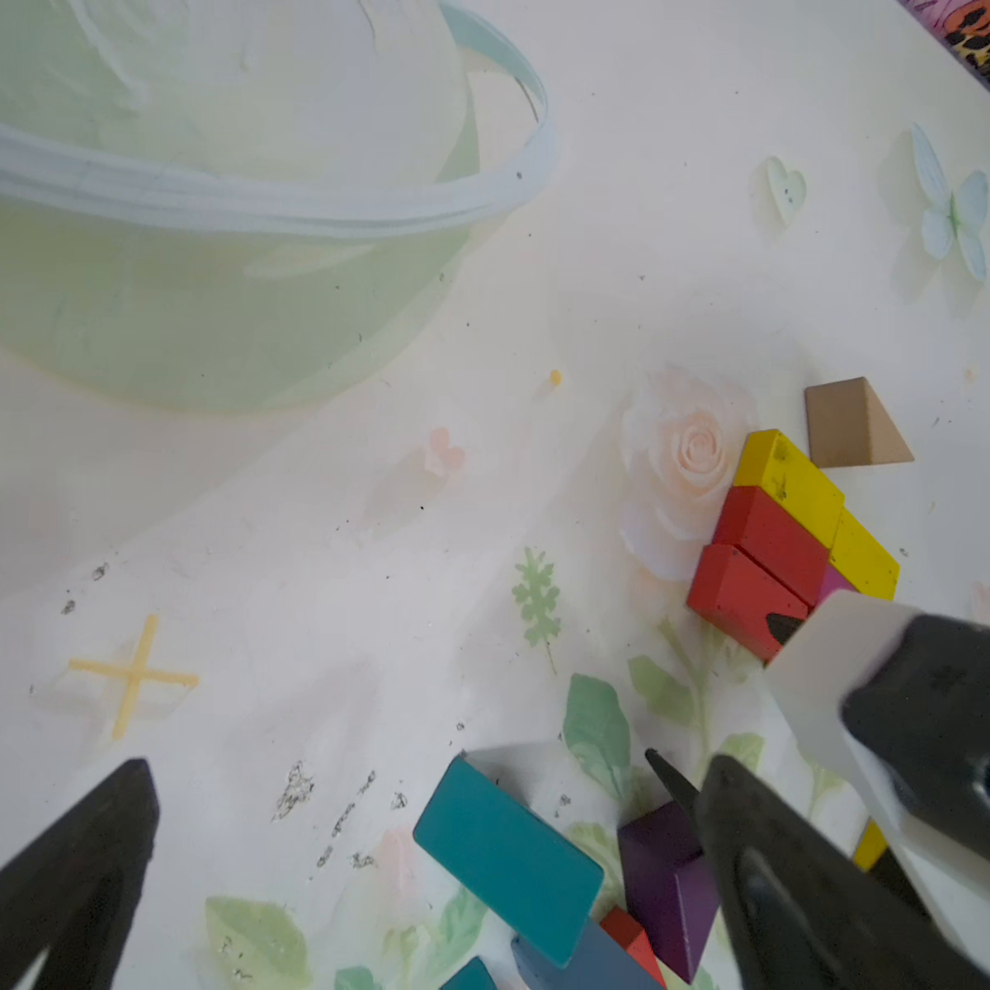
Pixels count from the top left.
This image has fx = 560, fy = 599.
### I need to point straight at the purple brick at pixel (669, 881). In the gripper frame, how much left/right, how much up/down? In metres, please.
right: 0.087 metres, then down: 0.130 metres

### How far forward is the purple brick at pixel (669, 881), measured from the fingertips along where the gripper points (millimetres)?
58 millimetres

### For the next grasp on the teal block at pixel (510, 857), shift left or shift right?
right

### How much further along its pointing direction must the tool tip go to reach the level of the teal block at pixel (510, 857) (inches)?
1.8 inches

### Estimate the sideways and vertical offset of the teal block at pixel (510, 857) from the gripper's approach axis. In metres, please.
right: 0.024 metres, then down: 0.096 metres

